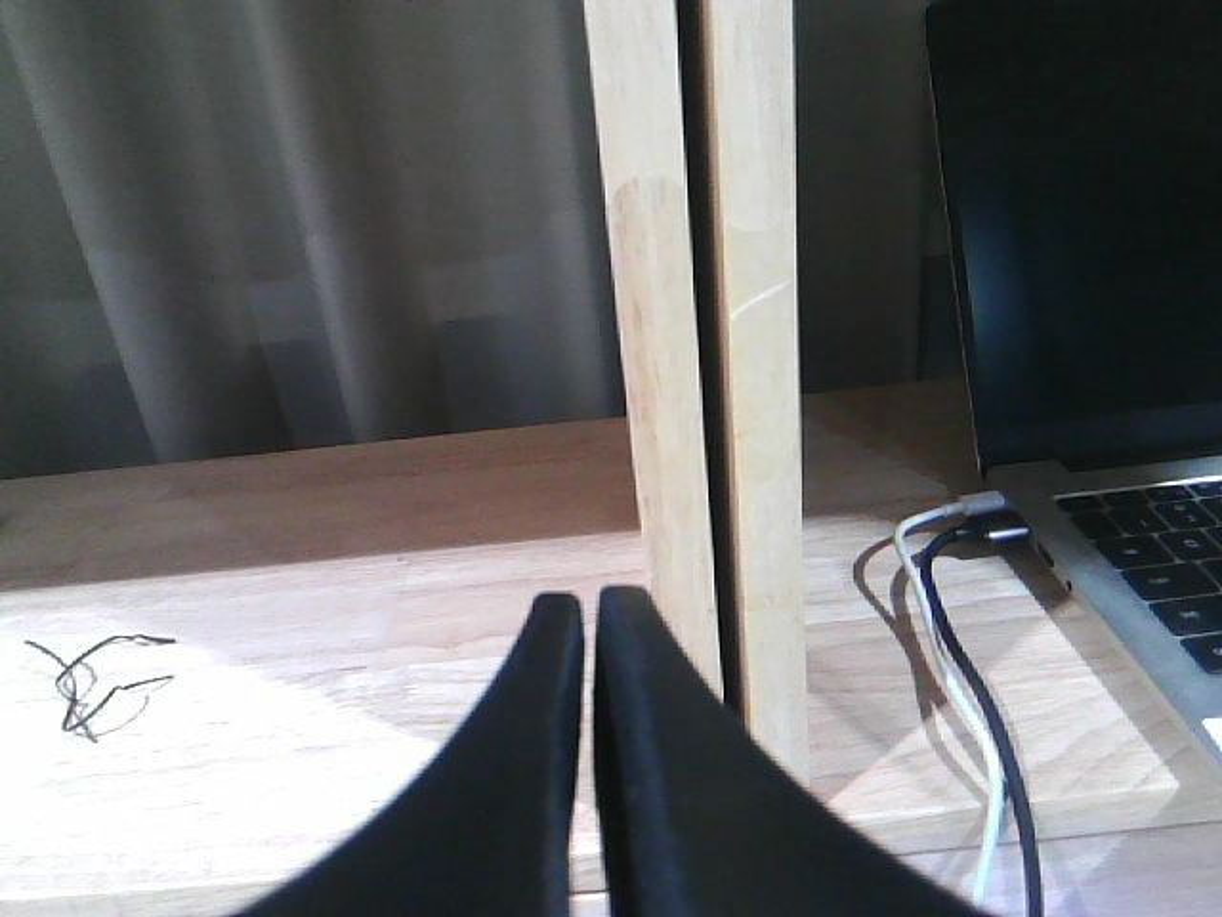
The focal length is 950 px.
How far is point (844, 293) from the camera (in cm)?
59.8
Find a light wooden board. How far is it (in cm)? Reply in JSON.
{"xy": [634, 39], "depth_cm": 19.3}
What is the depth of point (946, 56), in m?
0.437
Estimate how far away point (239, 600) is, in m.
0.436
